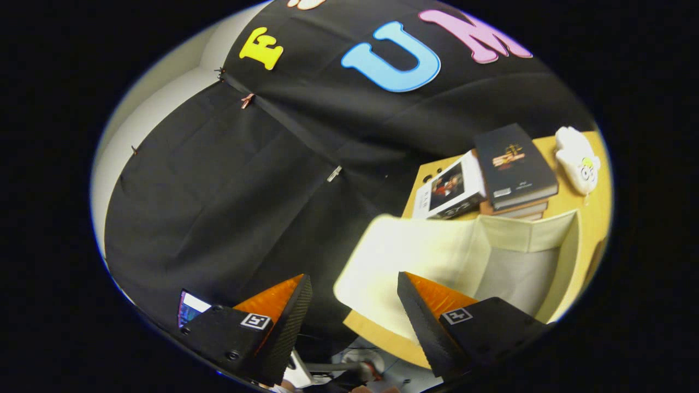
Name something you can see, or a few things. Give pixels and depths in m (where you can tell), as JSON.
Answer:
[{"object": "dark hardcover book", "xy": [513, 164]}, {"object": "small white plush toy", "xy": [576, 158]}, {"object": "picture cover", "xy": [450, 191], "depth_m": 0.448}, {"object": "pale wall", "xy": [163, 103]}, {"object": "cream fabric storage box", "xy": [524, 235]}, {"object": "light wooden table", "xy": [593, 218]}]

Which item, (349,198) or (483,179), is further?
(349,198)

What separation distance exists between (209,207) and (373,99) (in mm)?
924

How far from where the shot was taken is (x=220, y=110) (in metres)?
0.687

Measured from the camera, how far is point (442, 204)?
0.457m

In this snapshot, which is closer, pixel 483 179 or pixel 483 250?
pixel 483 250

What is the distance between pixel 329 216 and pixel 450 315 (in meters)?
0.901

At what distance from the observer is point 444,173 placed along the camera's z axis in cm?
53.0

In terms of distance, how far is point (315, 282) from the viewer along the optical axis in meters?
0.823

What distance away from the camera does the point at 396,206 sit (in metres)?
1.044

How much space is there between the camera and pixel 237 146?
2.462ft

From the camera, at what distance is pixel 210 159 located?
664 millimetres

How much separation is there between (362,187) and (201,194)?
88.8 centimetres

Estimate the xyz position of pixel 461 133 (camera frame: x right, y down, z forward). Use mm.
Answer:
(447, -336, 596)

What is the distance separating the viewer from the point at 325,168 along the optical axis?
3.234ft

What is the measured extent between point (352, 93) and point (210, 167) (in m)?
0.786

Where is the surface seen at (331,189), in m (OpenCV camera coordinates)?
(-0.125, -0.089, 0.983)

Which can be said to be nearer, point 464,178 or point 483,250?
point 483,250
